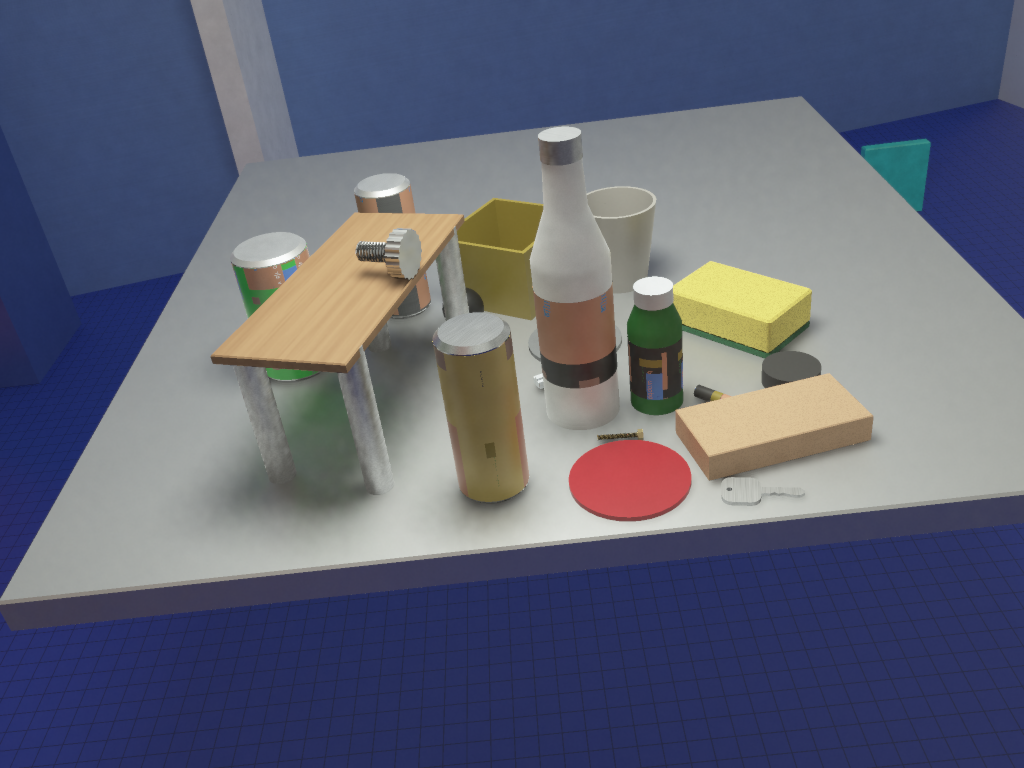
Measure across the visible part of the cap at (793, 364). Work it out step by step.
True span ≈ 4.7 cm
Edge pixels: (762, 372), (817, 359)
Span in the image = √((817 − 762)² + (372 − 359)²) = 57 px
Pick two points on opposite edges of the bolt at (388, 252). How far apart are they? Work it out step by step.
True span ≈ 4.9 cm
Edge pixels: (356, 249), (420, 255)
Span in the image = √((420 − 356)² + (255 − 249)²) = 64 px
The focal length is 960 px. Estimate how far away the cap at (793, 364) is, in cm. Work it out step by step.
Depth = focal length × true span / span in the image = 960 × 4.7 / 57 = 79.2 cm
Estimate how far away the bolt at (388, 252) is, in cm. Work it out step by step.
Depth = focal length × true span / span in the image = 960 × 4.9 / 64 = 73.5 cm
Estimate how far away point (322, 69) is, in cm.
313.7
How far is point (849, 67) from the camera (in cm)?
364.7
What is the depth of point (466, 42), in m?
3.217
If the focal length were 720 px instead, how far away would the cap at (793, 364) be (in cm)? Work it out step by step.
Depth = focal length × true span / span in the image = 720 × 4.7 / 57 = 59.4 cm
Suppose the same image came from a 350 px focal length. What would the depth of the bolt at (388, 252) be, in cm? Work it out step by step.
Depth = focal length × true span / span in the image = 350 × 4.9 / 64 = 26.8 cm
